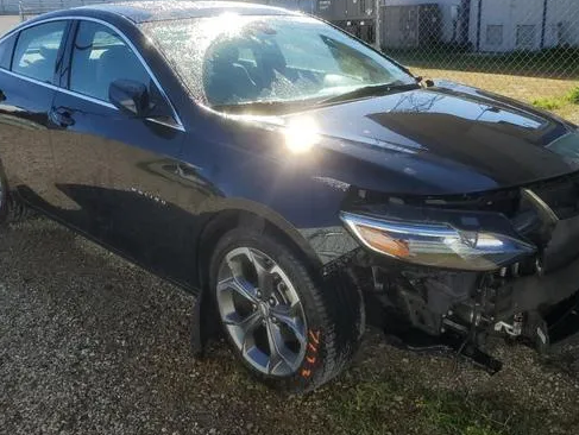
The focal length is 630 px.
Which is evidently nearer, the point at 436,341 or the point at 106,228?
the point at 436,341

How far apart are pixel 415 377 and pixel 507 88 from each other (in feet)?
28.7

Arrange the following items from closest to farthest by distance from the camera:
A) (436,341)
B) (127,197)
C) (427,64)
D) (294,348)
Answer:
(436,341) → (294,348) → (127,197) → (427,64)

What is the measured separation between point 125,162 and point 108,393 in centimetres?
115

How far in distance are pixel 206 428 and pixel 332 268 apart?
0.90 m

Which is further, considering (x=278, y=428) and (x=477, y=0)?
(x=477, y=0)

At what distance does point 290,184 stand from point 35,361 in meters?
1.69

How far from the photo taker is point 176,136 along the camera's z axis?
117 inches

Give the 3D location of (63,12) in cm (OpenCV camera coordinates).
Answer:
(-144, -131, 399)

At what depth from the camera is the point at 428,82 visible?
12.6 ft

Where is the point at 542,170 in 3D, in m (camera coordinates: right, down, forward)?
(1.01, -0.19, 2.50)

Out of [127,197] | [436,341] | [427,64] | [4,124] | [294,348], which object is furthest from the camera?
[427,64]

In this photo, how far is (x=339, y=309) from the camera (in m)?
2.50

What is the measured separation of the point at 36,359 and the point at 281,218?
63.2 inches

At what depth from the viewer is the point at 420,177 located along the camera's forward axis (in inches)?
91.6

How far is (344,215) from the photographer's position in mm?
2325

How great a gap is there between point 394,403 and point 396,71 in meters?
2.08

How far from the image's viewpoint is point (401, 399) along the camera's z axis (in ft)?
9.15

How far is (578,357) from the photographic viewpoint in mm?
3031

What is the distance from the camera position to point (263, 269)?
8.91 feet

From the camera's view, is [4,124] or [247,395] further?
[4,124]

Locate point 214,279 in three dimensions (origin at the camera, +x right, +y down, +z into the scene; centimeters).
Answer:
(-35, 29, 296)

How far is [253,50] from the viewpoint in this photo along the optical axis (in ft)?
11.3
